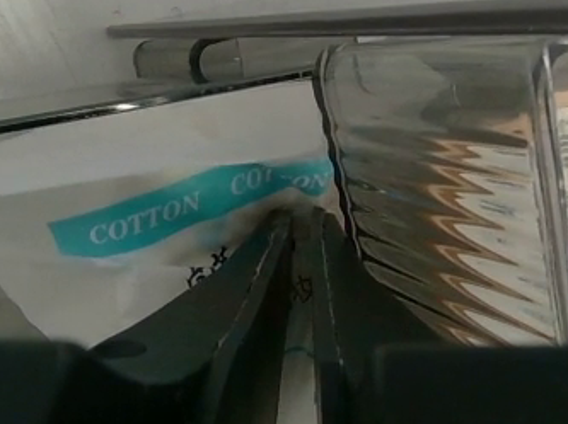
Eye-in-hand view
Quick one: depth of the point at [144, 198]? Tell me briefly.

Estimated at 11.2 centimetres.

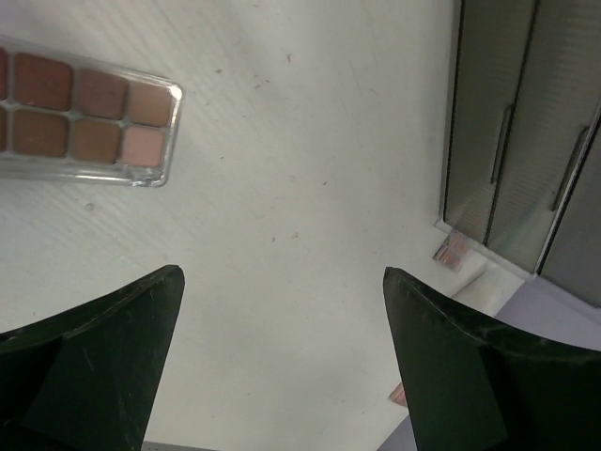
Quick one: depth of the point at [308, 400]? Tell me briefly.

Estimated at 44.6 centimetres.

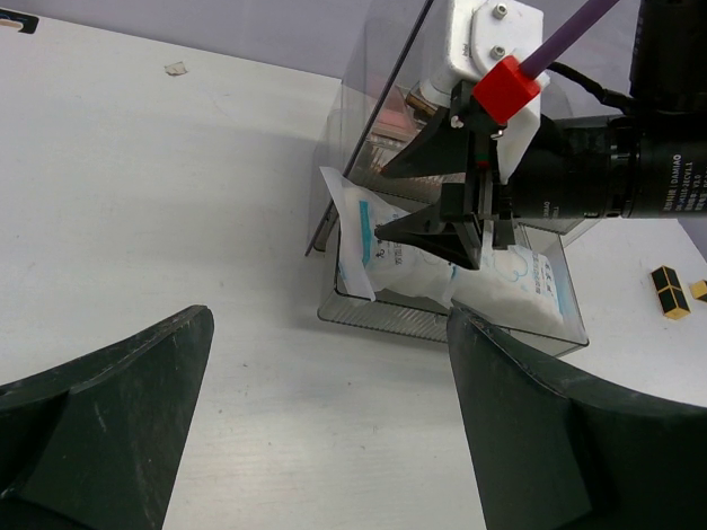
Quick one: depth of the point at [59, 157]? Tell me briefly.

Estimated at 42.0 centimetres.

